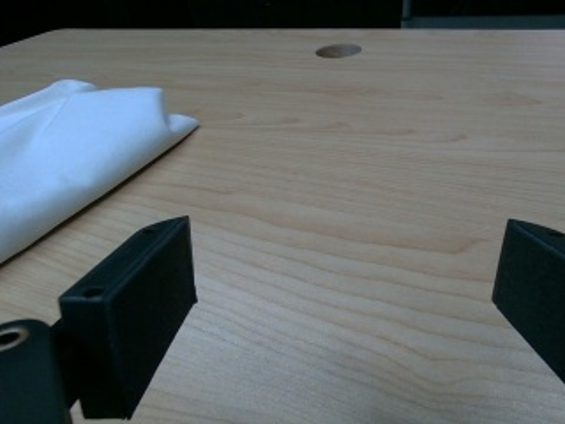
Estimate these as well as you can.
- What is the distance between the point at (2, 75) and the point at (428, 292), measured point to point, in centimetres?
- 57.1 cm
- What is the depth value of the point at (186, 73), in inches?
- 16.3 in
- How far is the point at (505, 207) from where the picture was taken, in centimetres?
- 18.2 cm
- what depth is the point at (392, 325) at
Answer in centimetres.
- 14.2 cm
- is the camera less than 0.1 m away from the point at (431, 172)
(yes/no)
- No
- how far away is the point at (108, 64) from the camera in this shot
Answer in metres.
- 0.479 m
